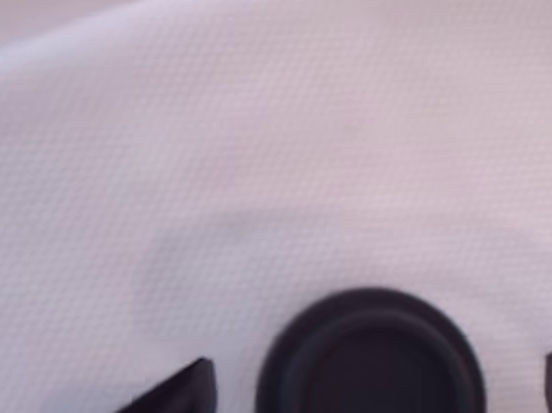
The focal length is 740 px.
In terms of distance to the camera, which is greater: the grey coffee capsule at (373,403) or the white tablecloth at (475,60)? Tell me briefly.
The white tablecloth is further away.
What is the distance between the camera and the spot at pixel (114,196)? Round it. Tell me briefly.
Looks like 15 centimetres.
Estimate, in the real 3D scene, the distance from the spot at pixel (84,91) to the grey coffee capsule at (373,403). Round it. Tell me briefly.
About 9 centimetres apart.
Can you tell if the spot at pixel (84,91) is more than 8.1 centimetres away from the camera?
yes
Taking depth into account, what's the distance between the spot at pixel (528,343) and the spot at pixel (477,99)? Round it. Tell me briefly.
~5 centimetres
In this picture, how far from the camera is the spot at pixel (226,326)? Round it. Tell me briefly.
Its depth is about 15 centimetres.
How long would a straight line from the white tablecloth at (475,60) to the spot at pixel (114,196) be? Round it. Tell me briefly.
Roughly 8 centimetres in a straight line.
